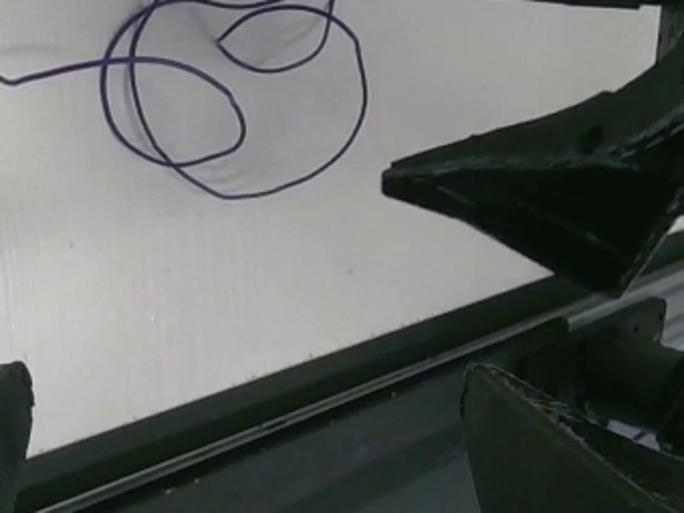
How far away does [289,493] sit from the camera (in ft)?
1.33

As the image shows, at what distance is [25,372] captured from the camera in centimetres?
14.1

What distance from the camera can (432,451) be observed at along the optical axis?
0.49 metres

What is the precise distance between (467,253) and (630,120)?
0.28 meters

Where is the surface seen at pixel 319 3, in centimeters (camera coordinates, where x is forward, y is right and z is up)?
(35.0, -1.0, 11.0)

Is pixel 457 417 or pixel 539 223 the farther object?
pixel 457 417

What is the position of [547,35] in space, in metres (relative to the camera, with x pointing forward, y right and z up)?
(0.479, 0.118, 0.128)

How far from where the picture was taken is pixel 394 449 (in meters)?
0.46

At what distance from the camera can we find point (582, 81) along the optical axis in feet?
1.69

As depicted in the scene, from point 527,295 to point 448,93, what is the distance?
0.17 metres

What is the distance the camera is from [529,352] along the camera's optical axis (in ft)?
1.77

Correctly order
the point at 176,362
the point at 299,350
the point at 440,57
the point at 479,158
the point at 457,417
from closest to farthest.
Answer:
the point at 479,158 → the point at 176,362 → the point at 299,350 → the point at 440,57 → the point at 457,417

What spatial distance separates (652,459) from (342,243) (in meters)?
0.30

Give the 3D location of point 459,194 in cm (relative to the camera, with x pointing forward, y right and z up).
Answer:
(24.3, 3.4, 1.8)

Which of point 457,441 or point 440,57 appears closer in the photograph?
point 440,57

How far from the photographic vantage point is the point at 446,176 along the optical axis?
237 millimetres

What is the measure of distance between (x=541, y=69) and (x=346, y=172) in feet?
0.54

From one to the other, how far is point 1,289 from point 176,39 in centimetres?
11.6

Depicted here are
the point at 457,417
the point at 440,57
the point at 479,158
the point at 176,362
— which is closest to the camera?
the point at 479,158

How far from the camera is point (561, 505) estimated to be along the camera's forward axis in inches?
4.06

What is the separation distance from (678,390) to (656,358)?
0.107 feet

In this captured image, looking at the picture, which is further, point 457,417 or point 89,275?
point 457,417

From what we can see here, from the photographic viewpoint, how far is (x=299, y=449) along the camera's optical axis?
403 mm
